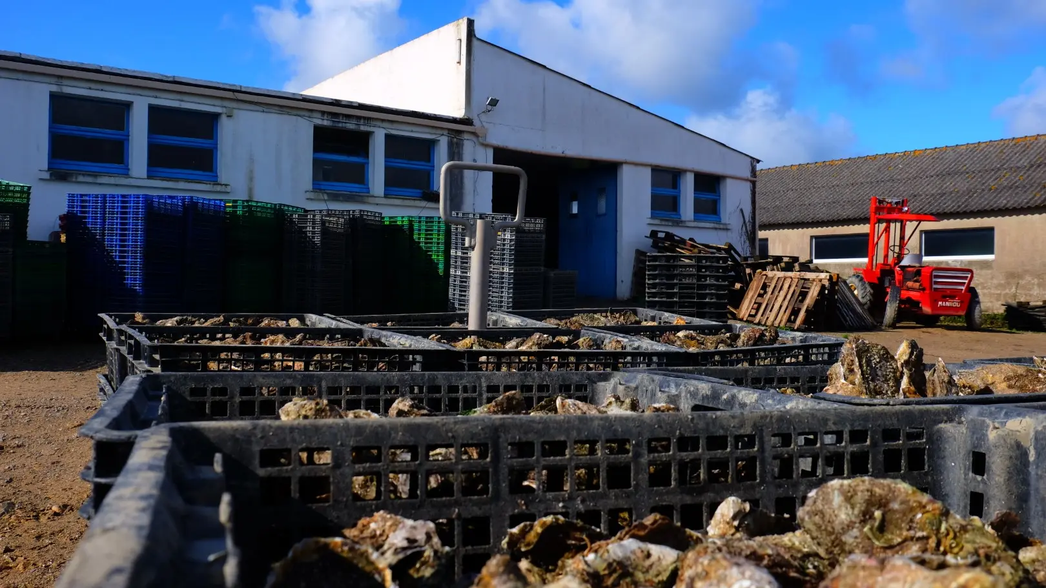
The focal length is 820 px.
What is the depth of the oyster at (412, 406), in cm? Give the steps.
Edge pixels: (387, 412), (432, 412)
True size ~ 15.3 cm
Size in the image = 432 - 387 = 45 px
Distance from the camera = focal length * true size / size in the image = 820 * 15.3 / 45 = 278.8 cm
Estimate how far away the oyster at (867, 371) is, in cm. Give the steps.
Edge pixels: (827, 375), (901, 375)
True size ~ 28.9 cm
Size in the image = 901 - 827 = 74 px
Distance from the camera = focal length * true size / size in the image = 820 * 28.9 / 74 = 320.2 cm
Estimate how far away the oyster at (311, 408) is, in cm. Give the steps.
Edge pixels: (278, 412), (340, 409)
True size ~ 18.6 cm
Size in the image = sqrt((340 - 278)**2 + (412 - 409)**2) = 62 px
Distance from the camera = focal length * true size / size in the image = 820 * 18.6 / 62 = 246.0 cm
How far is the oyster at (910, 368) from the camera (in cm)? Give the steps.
Edge pixels: (907, 339), (913, 398)
True size ~ 23.4 cm
Size in the image = sqrt((913 - 907)**2 + (398 - 339)**2) = 59 px
Distance from the camera = focal length * true size / size in the image = 820 * 23.4 / 59 = 325.2 cm
